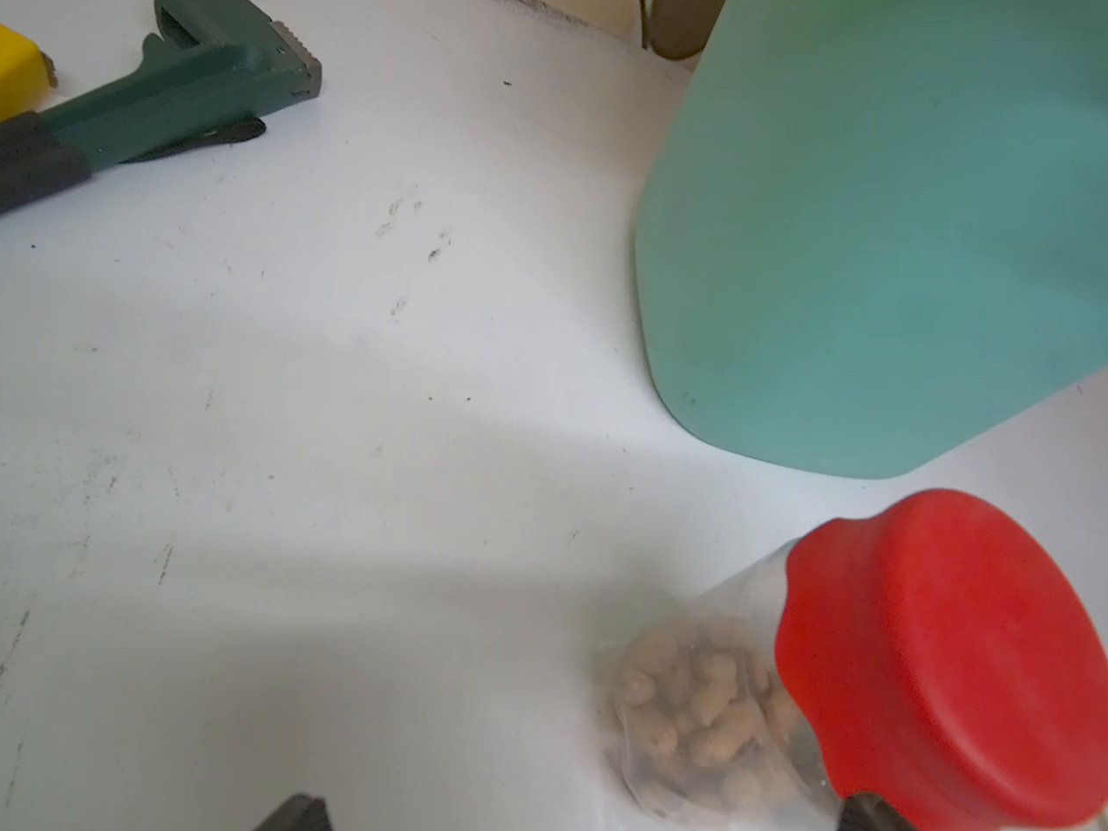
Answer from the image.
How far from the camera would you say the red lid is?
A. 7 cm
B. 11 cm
B

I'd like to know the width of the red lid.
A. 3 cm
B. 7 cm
B

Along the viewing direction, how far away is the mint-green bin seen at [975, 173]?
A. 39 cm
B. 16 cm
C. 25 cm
B

